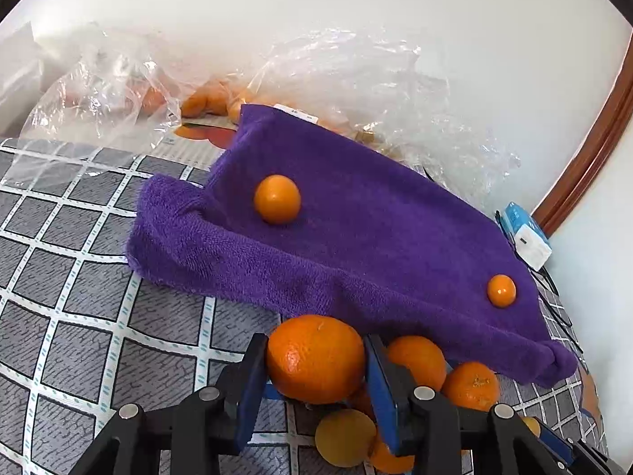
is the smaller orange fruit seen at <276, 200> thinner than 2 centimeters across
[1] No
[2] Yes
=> 1
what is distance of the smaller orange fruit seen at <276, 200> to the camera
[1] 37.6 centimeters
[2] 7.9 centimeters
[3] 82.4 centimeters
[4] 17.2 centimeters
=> 4
